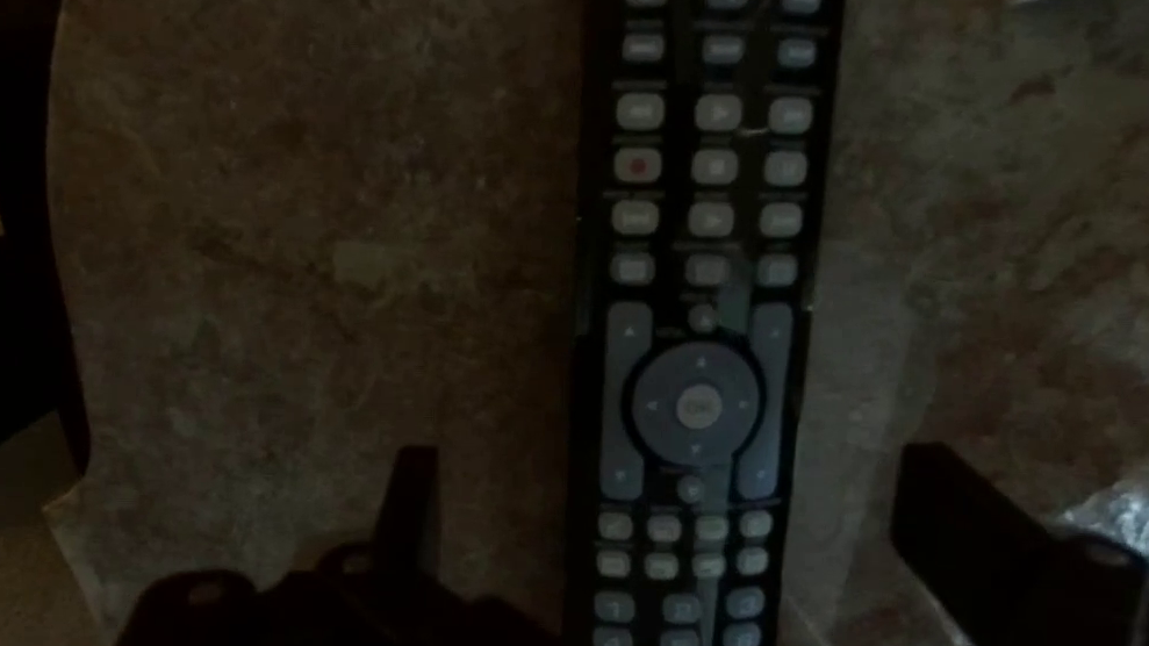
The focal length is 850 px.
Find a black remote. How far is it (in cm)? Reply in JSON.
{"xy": [717, 9], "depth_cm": 15.2}
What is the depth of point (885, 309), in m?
0.199
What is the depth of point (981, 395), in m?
0.206
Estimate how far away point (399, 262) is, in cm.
18.8
